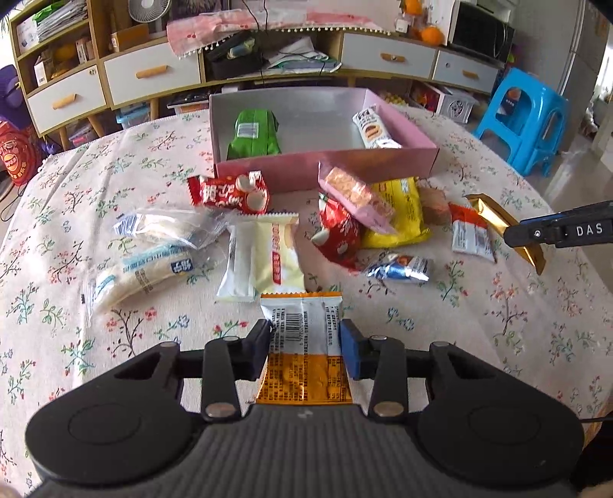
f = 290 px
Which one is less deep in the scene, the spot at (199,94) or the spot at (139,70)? the spot at (139,70)
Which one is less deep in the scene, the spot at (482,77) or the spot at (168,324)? the spot at (168,324)
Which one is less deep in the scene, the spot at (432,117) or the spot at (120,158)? the spot at (120,158)
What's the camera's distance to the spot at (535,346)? 18.4 centimetres
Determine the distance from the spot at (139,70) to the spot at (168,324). 103.7 centimetres
